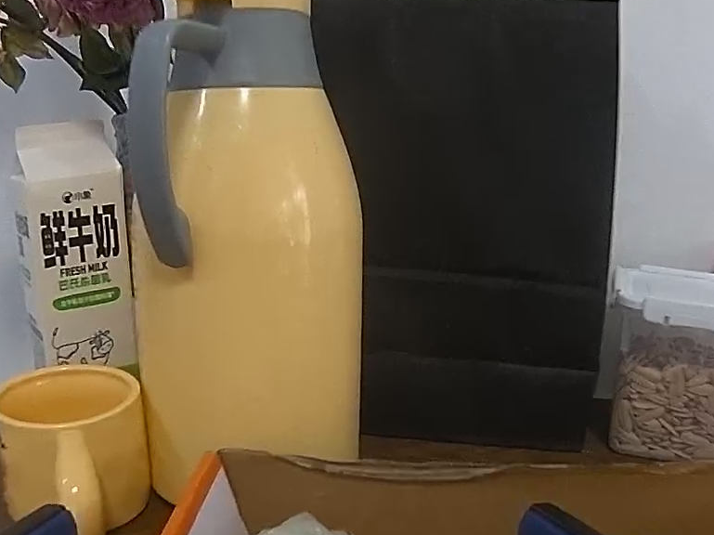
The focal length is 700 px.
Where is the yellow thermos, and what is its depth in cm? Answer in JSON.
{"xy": [249, 249], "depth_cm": 36.1}
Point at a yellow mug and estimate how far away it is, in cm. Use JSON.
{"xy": [68, 444], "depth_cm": 34.9}
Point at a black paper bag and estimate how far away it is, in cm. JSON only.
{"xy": [476, 221], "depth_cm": 46.8}
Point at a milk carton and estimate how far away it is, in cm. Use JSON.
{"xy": [68, 258], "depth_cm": 47.2}
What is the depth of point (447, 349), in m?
0.498
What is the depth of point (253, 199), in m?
0.356
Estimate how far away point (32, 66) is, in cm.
62.2
